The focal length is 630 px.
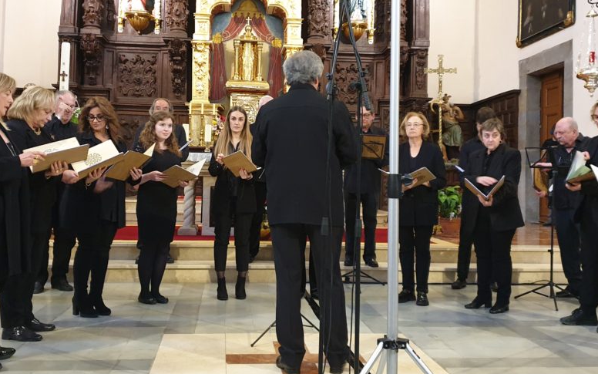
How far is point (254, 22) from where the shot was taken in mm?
12635

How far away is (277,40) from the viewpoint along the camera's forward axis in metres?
12.4

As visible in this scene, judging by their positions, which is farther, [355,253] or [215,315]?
[215,315]

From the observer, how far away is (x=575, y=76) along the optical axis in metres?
9.39

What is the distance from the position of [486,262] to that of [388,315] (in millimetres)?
3066

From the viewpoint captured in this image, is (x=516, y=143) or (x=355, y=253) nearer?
(x=355, y=253)

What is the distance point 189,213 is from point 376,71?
649cm

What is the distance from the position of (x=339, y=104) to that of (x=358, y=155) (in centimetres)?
56

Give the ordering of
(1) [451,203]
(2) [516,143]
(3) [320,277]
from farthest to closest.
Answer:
(2) [516,143] → (1) [451,203] → (3) [320,277]

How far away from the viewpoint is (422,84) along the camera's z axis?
40.3ft

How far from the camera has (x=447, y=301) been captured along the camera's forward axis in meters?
5.55

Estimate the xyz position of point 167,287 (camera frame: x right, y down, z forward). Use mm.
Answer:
(-1219, 928, 5878)

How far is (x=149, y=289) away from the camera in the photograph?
5.15 metres

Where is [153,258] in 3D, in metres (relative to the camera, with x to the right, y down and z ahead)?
(-1.15, 0.57, 5.01)

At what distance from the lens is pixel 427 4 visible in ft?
40.7

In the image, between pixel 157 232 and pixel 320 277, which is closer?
pixel 320 277

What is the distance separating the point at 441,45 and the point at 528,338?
962 centimetres

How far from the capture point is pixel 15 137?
3629 mm

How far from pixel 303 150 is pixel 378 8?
10265mm

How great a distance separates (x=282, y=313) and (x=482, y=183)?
2.38 meters

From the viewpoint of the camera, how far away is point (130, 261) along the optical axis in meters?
6.48

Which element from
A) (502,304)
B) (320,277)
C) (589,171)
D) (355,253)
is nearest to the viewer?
(355,253)

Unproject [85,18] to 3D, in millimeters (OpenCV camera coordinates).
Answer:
(-4003, -3160, 11728)
